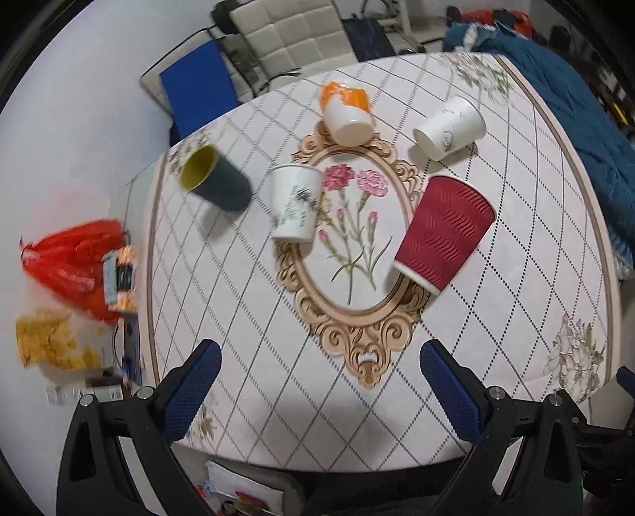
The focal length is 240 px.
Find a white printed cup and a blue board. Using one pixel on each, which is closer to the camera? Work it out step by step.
White printed cup: at (295, 202), depth ≈ 27.4 cm
Blue board: at (198, 91), depth ≈ 69.7 cm
Depths: 27.4 < 69.7
Answer: white printed cup
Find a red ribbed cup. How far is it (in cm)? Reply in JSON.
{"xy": [444, 230], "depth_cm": 20.9}
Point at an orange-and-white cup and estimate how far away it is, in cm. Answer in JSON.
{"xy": [347, 113], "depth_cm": 26.8}
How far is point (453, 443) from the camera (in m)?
0.219
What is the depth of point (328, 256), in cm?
31.2
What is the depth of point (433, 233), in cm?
21.4
